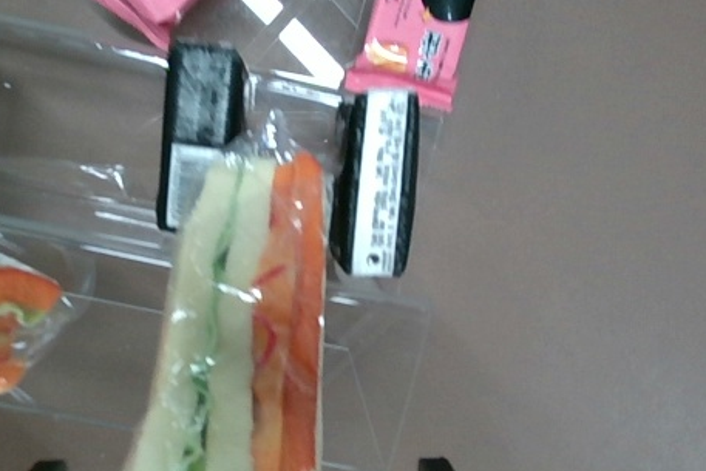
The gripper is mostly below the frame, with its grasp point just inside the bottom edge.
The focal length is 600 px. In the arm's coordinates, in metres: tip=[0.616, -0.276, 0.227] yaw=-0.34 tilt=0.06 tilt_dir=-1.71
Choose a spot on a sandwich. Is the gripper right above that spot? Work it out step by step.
Sandwich: pixel (235, 400)
Where the gripper would land: (250, 456)
Offset right in the image ≈ -0.005 m
Offset up in the image ≈ 0.011 m
Image right, in the arm's axes = (cos(yaw), sin(yaw)) = (cos(-0.34), sin(-0.34)) = (0.943, -0.333)
Image up, in the arm's axes = (-sin(yaw), cos(yaw)) = (0.333, 0.943)
Move = offset right × image right + offset up × image up = -0.005 × (0.943, -0.333) + 0.011 × (0.333, 0.943) = (-0.001, 0.012) m
Goal = tip + move = (0.616, -0.276) + (-0.001, 0.012) = (0.615, -0.264) m
Length of the move = √((-0.001)² + 0.012²) = 0.012 m
Lined up (within 0.02 m)? 0.012 < 0.02, so yes
